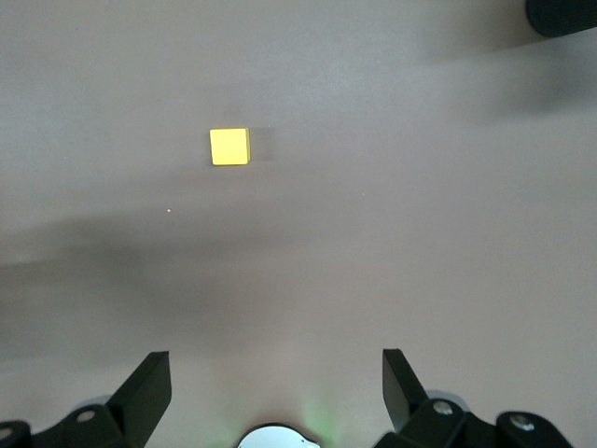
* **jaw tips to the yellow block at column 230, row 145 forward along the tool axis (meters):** 0.35
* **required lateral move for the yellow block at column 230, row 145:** left
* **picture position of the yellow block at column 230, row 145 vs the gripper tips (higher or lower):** higher
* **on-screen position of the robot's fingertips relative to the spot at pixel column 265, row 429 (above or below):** above
